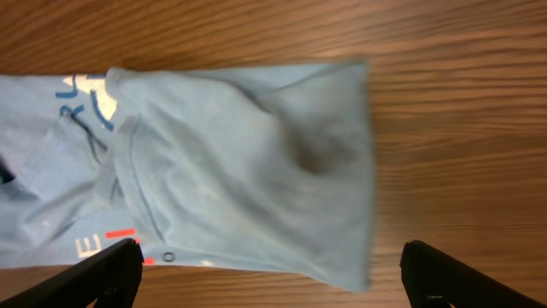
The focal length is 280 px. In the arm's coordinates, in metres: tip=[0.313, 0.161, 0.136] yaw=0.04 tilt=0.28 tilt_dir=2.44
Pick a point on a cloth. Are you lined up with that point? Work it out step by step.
Cloth: pixel (209, 162)
Where the gripper would land: (307, 154)
Error right in the image: about -0.089 m
Error up in the image: about -0.013 m
Image right, in the arm's axes = (cos(yaw), sin(yaw)) = (cos(0.04), sin(0.04)) = (0.999, 0.040)
Image up, in the arm's axes = (-sin(yaw), cos(yaw)) = (-0.040, 0.999)
Move = error right * image right + error up * image up = -0.089 * (0.999, 0.040) + (-0.013) * (-0.040, 0.999) = (-0.088, -0.017) m
Target = tip + move = (0.313, 0.161) + (-0.088, -0.017) = (0.225, 0.144) m
Length of the move = sqrt((-0.088)^2 + (-0.017)^2) = 0.090 m
Lined up (within 0.02 m)? 0.090 >= 0.02, so no
